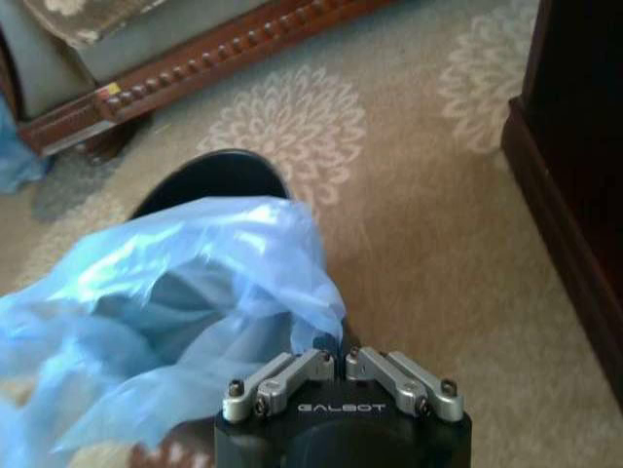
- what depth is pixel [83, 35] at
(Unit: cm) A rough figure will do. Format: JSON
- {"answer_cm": 64}
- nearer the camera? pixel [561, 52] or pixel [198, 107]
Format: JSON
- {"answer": "pixel [561, 52]"}
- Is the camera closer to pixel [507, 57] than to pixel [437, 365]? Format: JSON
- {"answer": false}
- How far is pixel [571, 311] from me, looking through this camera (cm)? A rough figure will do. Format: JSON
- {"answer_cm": 42}
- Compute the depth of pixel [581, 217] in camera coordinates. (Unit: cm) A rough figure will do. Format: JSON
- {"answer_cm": 39}
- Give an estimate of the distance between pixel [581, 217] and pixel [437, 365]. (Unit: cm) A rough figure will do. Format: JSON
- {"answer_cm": 22}
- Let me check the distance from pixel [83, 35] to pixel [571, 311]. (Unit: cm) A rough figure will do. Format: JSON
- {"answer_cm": 93}
